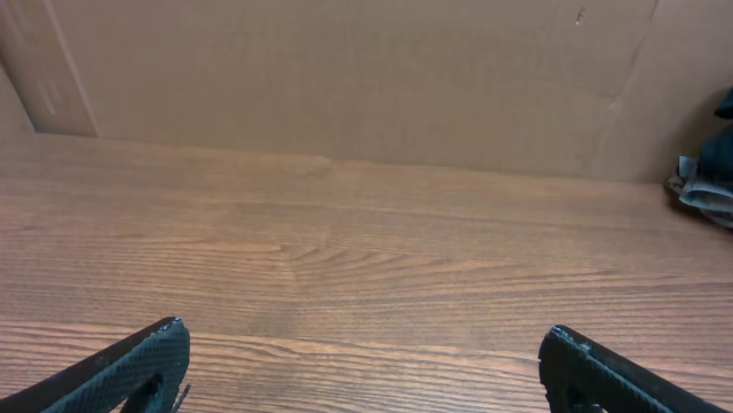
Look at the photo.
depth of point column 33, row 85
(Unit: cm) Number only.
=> 55.9
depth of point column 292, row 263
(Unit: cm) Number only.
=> 37.4
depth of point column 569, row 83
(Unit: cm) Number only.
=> 54.6
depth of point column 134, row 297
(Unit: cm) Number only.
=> 31.5
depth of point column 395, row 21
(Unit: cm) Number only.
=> 50.2
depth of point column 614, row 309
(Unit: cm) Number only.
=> 35.3
